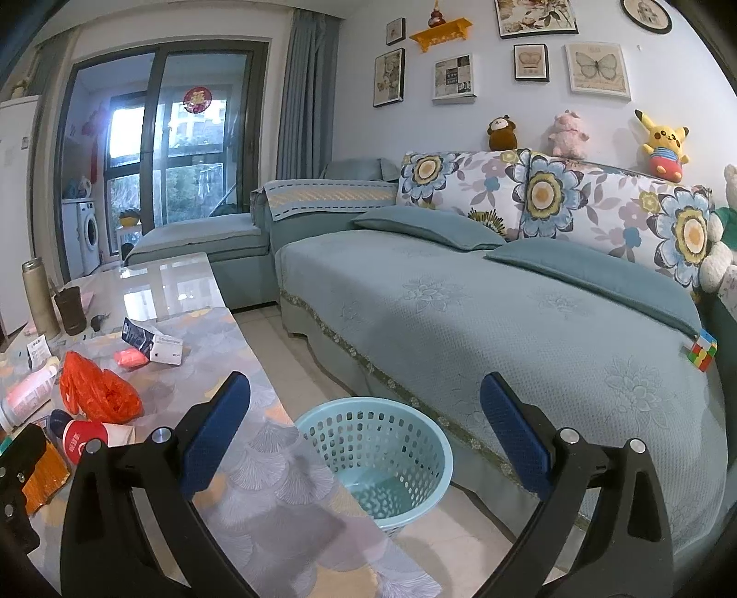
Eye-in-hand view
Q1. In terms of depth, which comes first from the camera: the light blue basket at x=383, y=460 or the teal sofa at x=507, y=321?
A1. the teal sofa

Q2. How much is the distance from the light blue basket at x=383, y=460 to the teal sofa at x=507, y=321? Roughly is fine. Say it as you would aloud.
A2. thirty-eight centimetres

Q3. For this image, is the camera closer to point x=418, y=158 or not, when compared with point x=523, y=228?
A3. no

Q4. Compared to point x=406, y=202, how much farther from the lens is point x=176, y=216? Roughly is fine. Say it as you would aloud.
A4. eighty-eight centimetres

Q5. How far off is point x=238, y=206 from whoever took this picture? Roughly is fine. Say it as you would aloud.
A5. two hundred twenty-four centimetres

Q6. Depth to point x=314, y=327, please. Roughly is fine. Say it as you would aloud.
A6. ninety-five centimetres

